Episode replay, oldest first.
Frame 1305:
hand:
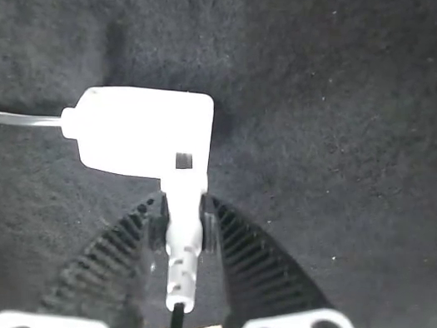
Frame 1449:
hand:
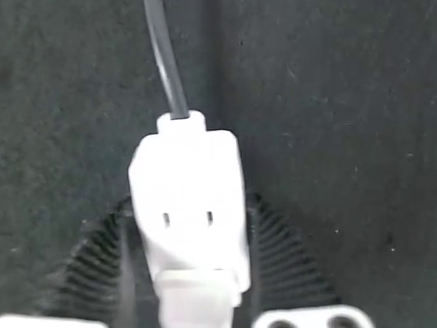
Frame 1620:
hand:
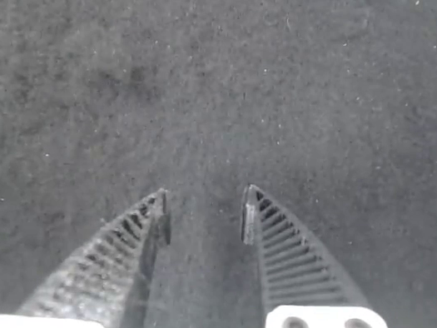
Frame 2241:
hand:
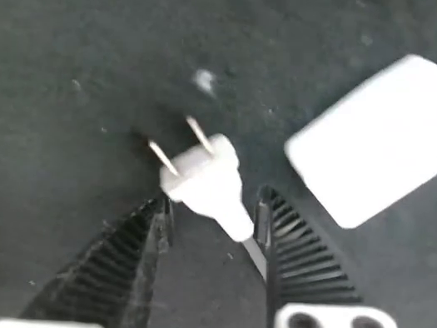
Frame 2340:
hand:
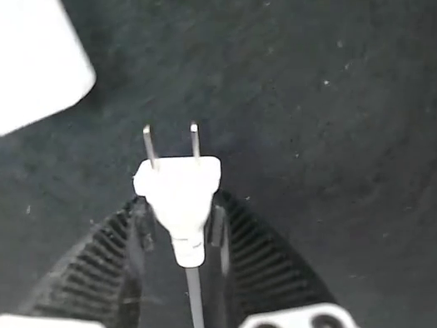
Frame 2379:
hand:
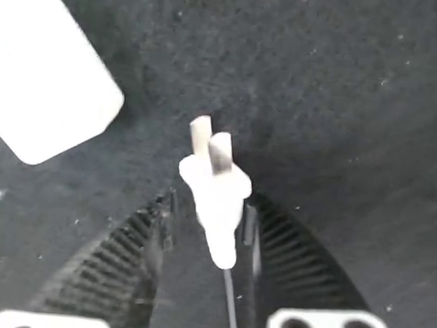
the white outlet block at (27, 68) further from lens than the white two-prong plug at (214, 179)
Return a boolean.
False

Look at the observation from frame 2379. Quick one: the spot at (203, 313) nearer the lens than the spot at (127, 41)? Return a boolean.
False

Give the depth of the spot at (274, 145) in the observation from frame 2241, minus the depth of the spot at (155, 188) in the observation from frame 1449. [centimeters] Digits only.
2.6

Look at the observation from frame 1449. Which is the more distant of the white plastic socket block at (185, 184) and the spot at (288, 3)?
spot at (288, 3)

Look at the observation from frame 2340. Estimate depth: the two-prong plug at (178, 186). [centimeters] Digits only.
11.8

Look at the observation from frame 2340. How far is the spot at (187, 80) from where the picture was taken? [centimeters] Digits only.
12.1

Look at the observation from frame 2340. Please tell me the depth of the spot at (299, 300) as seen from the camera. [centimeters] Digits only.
8.7

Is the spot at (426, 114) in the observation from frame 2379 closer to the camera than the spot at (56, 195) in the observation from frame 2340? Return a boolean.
True

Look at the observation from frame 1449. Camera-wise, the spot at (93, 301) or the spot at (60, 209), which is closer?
spot at (93, 301)

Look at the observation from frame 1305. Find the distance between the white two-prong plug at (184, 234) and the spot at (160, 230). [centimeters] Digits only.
0.8

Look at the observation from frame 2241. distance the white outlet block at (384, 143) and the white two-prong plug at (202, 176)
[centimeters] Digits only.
5.5

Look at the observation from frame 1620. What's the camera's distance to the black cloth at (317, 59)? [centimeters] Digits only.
16.0

